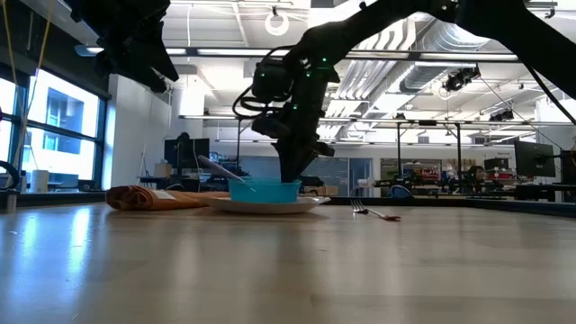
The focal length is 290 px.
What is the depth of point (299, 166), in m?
0.516
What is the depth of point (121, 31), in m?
0.401
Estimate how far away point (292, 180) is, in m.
0.518
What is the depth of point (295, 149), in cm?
49.0
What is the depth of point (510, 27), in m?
0.418
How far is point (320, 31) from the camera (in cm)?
49.1
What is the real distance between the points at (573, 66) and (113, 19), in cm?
61.5
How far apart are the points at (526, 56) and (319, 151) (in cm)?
35.1
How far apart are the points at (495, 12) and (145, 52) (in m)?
0.490
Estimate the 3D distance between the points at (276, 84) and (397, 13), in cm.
22.8
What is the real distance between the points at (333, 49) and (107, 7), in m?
0.333
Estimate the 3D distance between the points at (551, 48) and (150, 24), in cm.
54.4
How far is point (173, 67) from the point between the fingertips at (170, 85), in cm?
3.3
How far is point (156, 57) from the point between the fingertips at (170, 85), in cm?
5.3
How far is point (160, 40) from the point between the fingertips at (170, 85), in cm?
6.7
